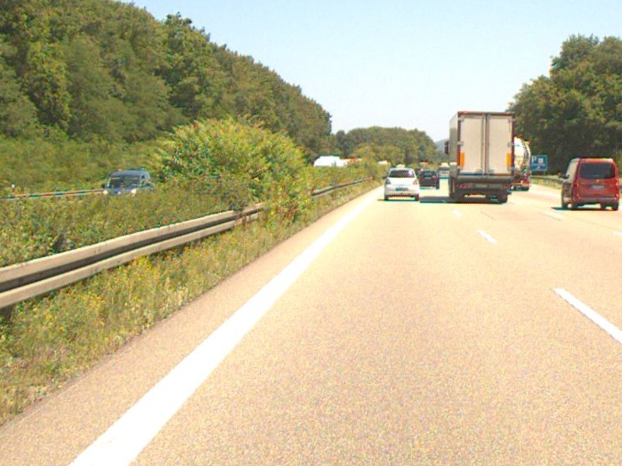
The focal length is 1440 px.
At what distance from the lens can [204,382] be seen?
1032 cm

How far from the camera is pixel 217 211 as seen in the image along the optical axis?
24.3 metres

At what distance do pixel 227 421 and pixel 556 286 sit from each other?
1038 centimetres

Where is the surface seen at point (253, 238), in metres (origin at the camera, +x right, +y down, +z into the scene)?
(-1.08, 0.09, 27.34)

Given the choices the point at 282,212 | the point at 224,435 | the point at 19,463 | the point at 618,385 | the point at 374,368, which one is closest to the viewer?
the point at 19,463

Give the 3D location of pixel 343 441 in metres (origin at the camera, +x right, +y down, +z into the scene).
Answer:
(0.19, 1.11, 8.13)

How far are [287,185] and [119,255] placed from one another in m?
19.6

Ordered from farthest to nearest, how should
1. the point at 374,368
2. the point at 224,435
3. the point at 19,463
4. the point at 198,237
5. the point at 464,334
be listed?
the point at 198,237 → the point at 464,334 → the point at 374,368 → the point at 224,435 → the point at 19,463

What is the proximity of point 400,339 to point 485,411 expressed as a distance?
3.74 meters

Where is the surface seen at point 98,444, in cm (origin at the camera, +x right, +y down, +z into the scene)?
(-115, 109, 797)

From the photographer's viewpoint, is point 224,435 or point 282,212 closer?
point 224,435

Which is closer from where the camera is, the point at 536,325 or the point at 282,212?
the point at 536,325

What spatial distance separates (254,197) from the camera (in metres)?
31.4

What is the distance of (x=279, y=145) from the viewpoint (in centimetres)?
3617

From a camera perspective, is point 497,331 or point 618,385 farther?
point 497,331

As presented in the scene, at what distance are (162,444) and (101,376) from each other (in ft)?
8.87

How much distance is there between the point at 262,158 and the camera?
3398 centimetres

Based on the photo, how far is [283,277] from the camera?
64.5 feet

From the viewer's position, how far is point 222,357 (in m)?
11.5

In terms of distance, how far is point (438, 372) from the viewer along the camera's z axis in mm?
10782

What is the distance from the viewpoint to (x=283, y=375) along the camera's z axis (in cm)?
1047

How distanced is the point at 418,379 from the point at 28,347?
10.8ft

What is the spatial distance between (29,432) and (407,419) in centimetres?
221
